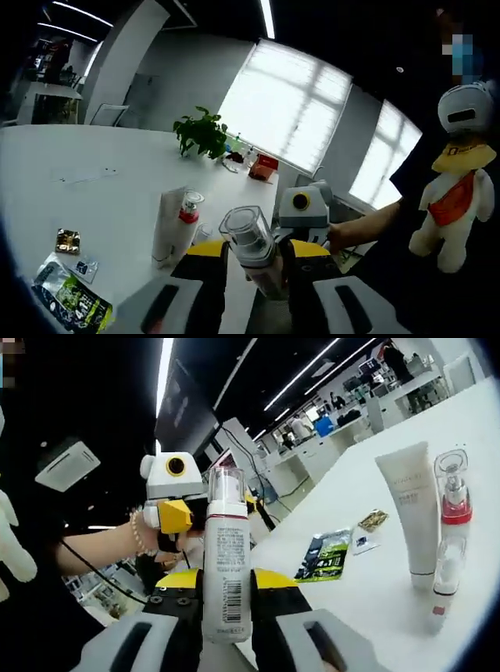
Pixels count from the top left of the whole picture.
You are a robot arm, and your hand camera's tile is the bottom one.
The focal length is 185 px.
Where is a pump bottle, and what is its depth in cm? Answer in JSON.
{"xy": [227, 576], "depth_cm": 9.8}
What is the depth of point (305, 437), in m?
4.31
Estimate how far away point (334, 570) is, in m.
0.28
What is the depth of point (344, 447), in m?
2.32
